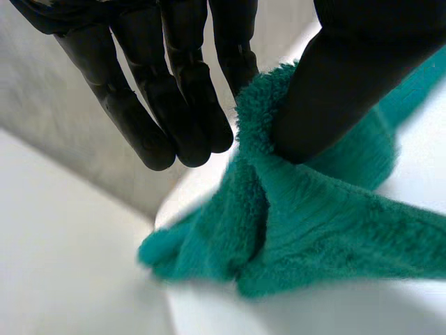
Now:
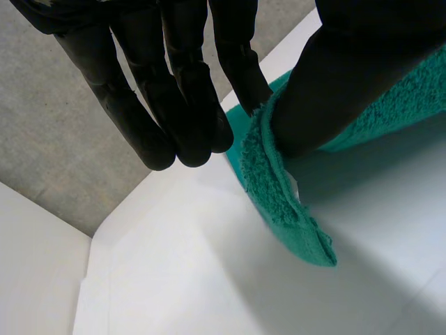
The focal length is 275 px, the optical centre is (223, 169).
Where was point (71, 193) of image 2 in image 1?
[128, 172]
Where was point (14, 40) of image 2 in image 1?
out of view
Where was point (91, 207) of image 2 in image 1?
[150, 187]
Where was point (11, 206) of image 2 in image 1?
[71, 187]
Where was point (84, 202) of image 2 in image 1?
[142, 181]
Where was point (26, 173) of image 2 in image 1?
[80, 151]
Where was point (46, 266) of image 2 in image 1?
[122, 249]
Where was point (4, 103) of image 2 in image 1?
[54, 71]
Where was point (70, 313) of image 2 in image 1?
[162, 301]
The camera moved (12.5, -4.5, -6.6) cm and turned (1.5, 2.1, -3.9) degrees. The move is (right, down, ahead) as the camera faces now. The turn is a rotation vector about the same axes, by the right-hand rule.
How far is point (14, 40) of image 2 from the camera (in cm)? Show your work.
Same point in image 1: out of view, so can't triangulate
Estimated depth ≈ 47.5 cm
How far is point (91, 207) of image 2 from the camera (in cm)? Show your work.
Same point in image 1: (150, 187)
Lens distortion: small
Corrected for the turn = (150, 187) rotated by (-1.5, -2.1, 3.9) degrees = (138, 189)
Shift in x = 138 - 91 = 47 px
Pixels from centre = 138 - 223 = -85 px
Depth = (focal length × move right - pixels from centre × move ahead) / shift = (275 × 12.5 - (-85) × (-6.6)) / 47 = (3437.5 - 561) / 47 = 2876.5 / 47 = 61.2 cm
